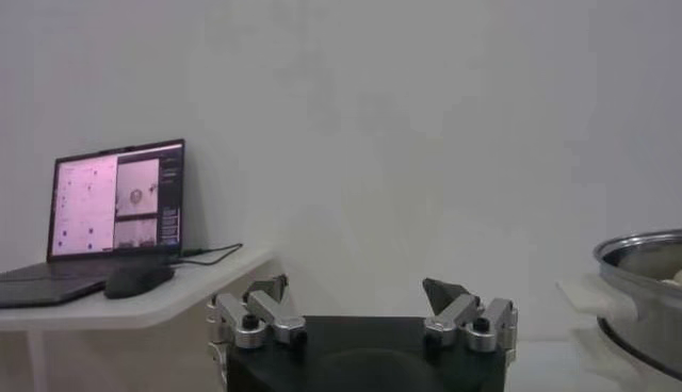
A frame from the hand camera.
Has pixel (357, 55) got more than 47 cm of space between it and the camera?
Yes.
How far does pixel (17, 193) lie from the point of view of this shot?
~90.0 cm.
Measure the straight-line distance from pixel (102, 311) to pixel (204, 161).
~40.5 cm.
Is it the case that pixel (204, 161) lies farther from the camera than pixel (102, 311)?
Yes.
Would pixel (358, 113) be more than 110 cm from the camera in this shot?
No.
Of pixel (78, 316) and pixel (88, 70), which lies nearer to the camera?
Pixel (78, 316).
